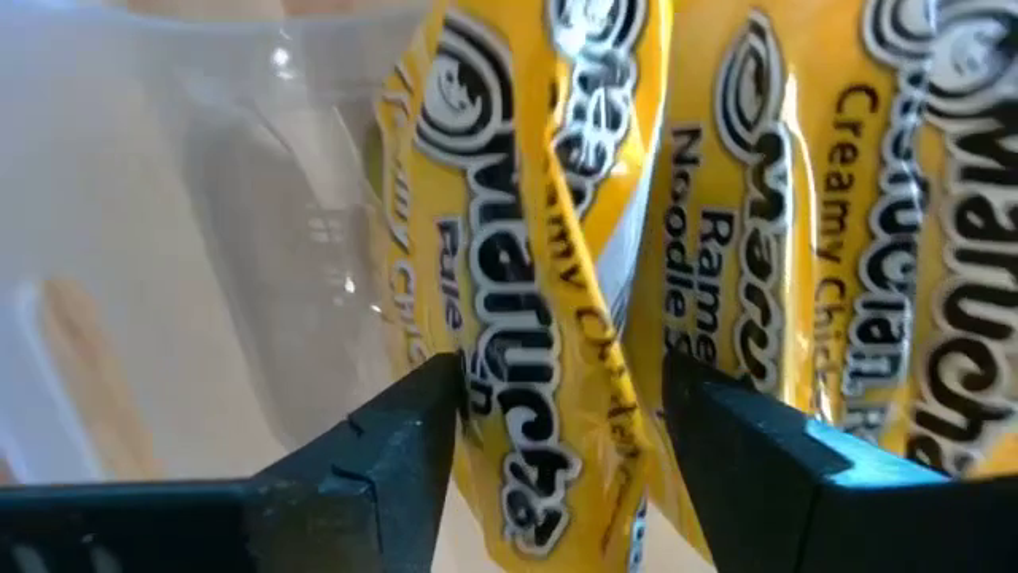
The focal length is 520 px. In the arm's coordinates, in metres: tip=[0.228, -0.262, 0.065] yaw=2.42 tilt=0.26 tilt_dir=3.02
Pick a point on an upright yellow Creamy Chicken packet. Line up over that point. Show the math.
Upright yellow Creamy Chicken packet: pixel (547, 272)
Spot straight below the gripper: (567, 374)
Gap right in the picture ≈ -0.012 m
Gap up in the picture ≈ 0.027 m
Picture right, in the arm's axes = (cos(yaw), sin(yaw)) = (cos(2.42), sin(2.42)) = (-0.751, 0.661)
Picture up, in the arm's axes = (-sin(yaw), cos(yaw)) = (-0.661, -0.751)
Move = gap right * picture right + gap up * picture up = -0.012 * (-0.751, 0.661) + 0.027 * (-0.661, -0.751) = (-0.009, -0.028) m
Goal = tip + move = (0.228, -0.262) + (-0.009, -0.028) = (0.219, -0.290) m
Distance to move = sqrt((-0.009)^2 + (-0.028)^2) = 0.029 m
Already lined up (within 0.02 m)? 0.029 >= 0.02, so no
